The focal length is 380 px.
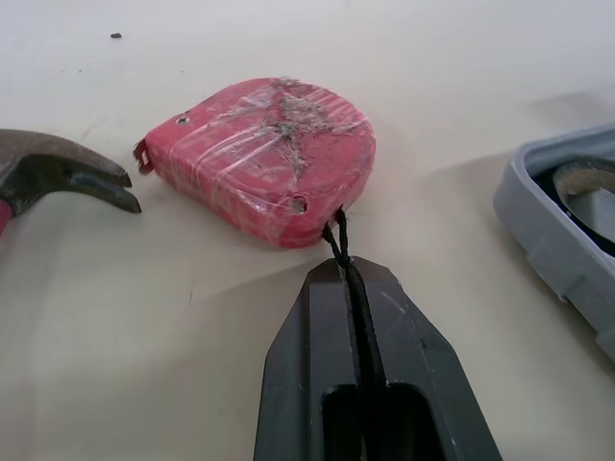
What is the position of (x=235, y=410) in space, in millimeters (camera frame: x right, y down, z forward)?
(-15, 37, 77)

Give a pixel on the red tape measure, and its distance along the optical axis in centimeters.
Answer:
(264, 159), 10.2 centimeters

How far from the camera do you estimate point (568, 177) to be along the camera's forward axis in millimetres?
106

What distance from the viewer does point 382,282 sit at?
0.258ft

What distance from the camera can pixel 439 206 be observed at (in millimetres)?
115

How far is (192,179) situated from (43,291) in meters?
0.046

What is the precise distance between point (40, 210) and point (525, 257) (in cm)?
13.7

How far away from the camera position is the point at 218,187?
0.319 feet

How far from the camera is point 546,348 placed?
88mm

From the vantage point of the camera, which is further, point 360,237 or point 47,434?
point 360,237

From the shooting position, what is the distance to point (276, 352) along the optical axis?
6.4 centimetres

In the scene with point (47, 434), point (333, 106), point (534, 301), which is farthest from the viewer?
point (333, 106)

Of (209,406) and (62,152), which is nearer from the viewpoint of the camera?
(209,406)

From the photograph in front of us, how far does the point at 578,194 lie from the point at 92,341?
0.133 meters

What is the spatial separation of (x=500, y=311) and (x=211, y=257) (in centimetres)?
7.5

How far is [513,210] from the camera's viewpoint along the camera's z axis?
0.101m

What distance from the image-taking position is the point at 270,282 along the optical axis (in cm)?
9.8

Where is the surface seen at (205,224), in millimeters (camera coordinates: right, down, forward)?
(-30, -2, 109)
